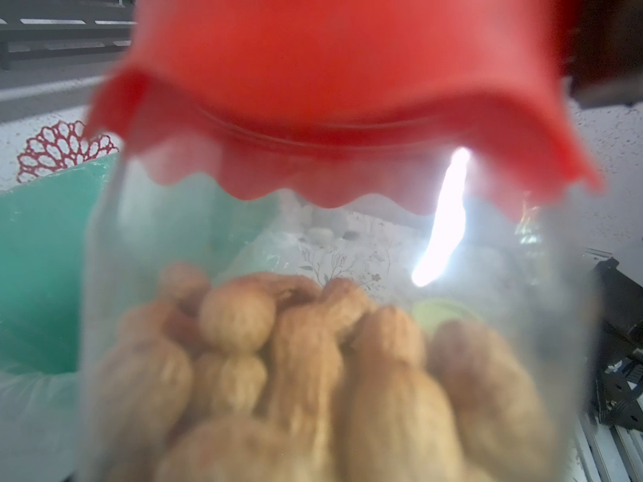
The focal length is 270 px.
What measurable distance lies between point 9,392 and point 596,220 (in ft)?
3.145

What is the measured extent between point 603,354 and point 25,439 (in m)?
0.642

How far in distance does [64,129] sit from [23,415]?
440 millimetres

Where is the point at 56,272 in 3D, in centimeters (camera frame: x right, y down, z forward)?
(-22.4, 2.5, 20.0)

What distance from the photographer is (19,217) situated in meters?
0.174

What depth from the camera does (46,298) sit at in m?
0.190

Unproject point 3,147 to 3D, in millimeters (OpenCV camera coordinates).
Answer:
(-414, -115, 296)

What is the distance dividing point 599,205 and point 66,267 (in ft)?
3.156

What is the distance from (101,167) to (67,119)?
0.771 feet

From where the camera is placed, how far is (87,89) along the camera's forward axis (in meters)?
0.371

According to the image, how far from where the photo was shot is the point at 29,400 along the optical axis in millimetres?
94

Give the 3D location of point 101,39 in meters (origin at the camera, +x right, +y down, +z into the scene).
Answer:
(-0.289, -0.250, 0.316)

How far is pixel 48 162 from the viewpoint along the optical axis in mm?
352

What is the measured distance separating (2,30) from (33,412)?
35.8 cm

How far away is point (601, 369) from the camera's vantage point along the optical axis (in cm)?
44.1

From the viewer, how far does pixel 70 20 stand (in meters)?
0.304

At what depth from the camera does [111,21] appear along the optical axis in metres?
0.348

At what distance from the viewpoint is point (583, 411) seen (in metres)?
0.401
